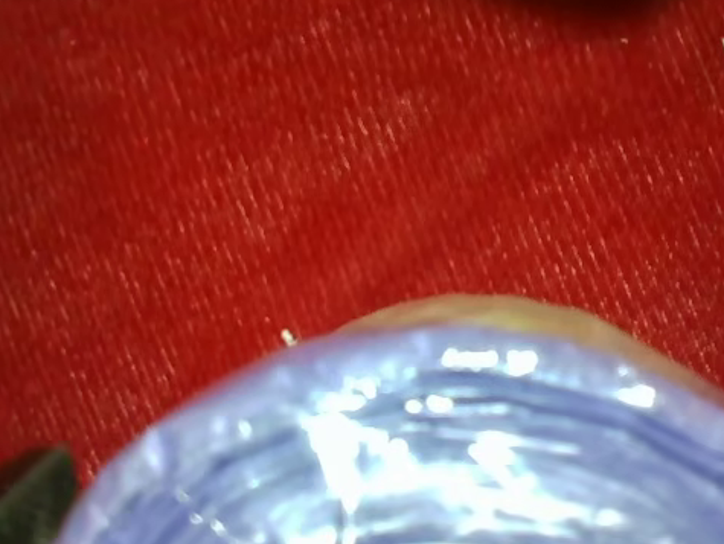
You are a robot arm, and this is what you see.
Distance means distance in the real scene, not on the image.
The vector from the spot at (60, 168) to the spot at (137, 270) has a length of 1.0 in.
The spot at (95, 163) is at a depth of 7.1 in.
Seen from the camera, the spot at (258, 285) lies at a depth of 7.0 in.
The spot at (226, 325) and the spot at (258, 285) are 0.4 in apart.
